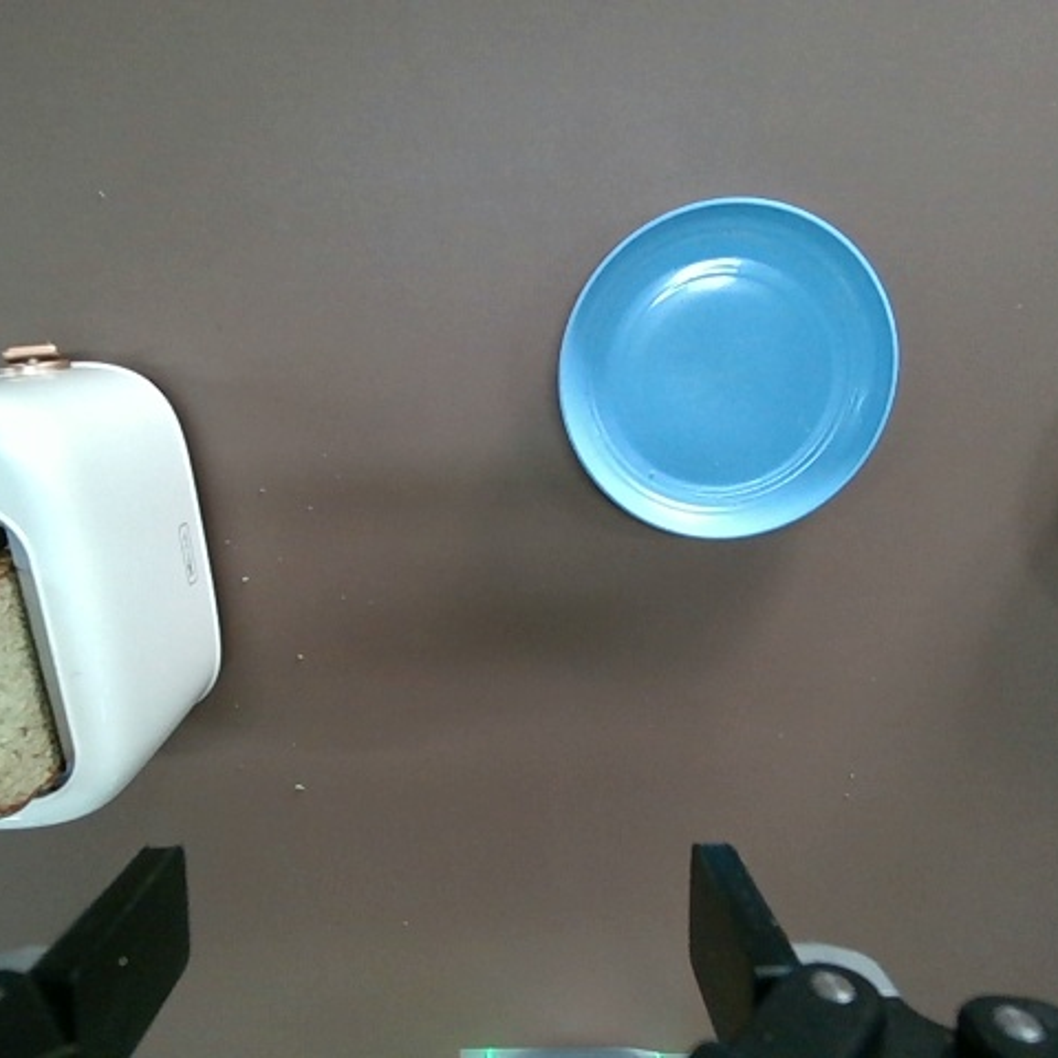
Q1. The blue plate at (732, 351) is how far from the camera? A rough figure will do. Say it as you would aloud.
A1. five hundred sixteen millimetres

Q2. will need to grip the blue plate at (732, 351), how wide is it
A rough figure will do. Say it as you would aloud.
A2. one hundred ninety-seven millimetres

